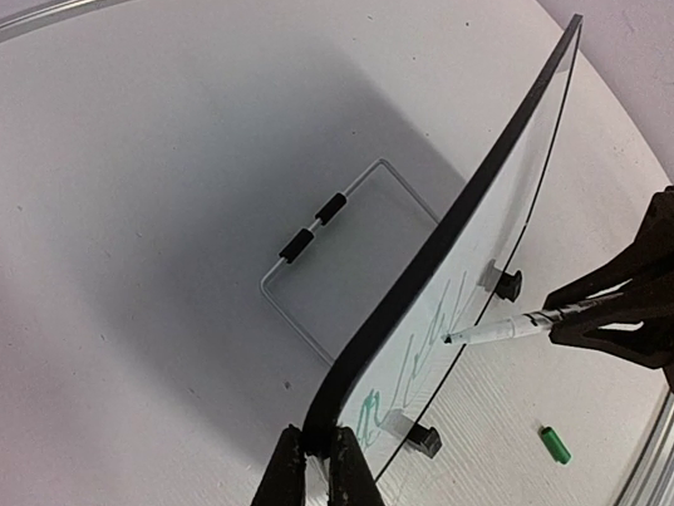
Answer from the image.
Q1. Suppose the cap at (555, 445) gets flicked horizontally so it crosses the whole picture before leaving. Does it go right or left?
1) right 2) left
A1. 2

Q2. Hit the cap at (555, 445) from its right side, as seen in the image: would it move toward the picture's middle?
1) no 2) yes
A2. 2

